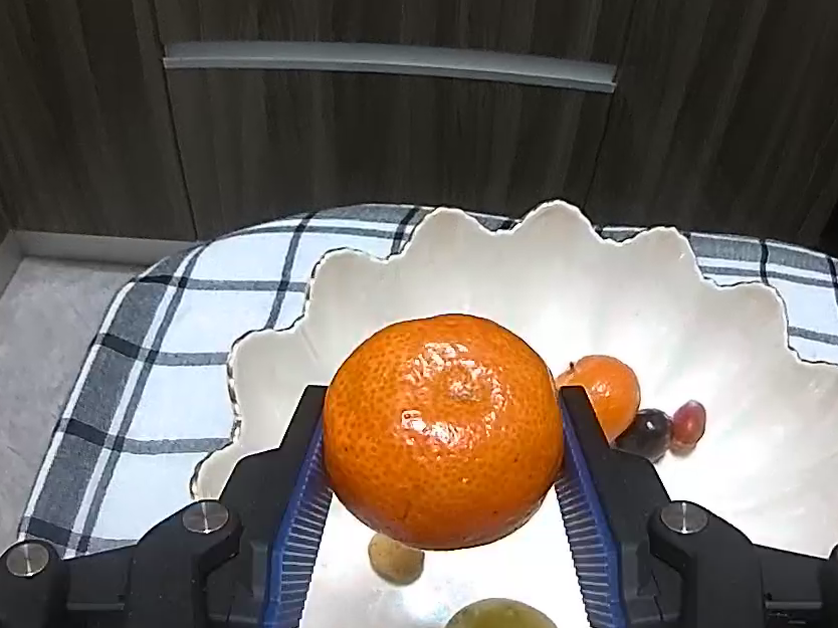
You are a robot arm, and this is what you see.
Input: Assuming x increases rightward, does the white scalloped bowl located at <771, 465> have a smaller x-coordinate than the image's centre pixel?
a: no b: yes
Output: a
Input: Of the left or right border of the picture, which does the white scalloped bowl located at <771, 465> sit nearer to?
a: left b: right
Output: b
